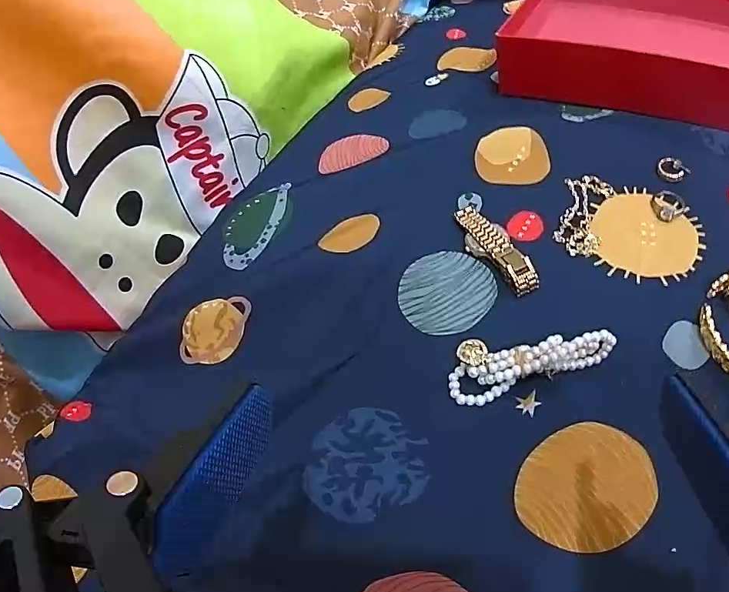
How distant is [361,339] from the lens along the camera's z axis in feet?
0.724

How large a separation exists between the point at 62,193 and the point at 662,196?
34.8cm

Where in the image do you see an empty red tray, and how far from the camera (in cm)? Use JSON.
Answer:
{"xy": [653, 81], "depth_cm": 24.0}

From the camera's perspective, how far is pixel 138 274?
0.274m

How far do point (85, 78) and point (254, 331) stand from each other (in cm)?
18.2

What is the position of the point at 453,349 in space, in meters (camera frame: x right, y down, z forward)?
(0.039, 0.024, 0.207)

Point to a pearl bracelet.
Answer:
(530,362)

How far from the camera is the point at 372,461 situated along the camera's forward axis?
7.22 inches

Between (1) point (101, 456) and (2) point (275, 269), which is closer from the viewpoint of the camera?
(1) point (101, 456)

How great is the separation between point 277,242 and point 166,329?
0.270ft

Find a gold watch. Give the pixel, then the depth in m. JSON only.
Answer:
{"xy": [497, 242], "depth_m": 0.227}

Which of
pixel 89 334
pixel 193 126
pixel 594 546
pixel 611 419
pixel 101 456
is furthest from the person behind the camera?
pixel 193 126

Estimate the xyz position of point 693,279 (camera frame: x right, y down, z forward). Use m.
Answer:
(0.157, -0.005, 0.189)

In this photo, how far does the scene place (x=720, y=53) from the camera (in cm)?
29.8

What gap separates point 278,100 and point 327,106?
5.6 centimetres

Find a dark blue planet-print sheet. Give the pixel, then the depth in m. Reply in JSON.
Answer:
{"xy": [384, 512], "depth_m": 0.169}

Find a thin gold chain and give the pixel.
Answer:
(576,219)

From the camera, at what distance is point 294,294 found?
24.4 centimetres

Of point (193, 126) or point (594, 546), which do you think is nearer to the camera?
point (594, 546)

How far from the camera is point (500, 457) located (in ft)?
0.561

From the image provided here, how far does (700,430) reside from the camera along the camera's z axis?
8.0 centimetres

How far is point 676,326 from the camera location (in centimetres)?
17.8
